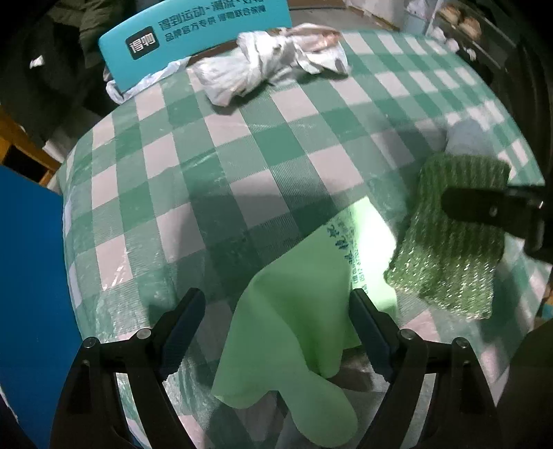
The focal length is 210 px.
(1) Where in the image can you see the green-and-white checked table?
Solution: (241, 155)
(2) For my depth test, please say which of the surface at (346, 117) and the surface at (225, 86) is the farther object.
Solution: It's the surface at (346, 117).
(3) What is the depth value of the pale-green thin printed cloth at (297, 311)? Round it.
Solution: Maybe 10 centimetres.
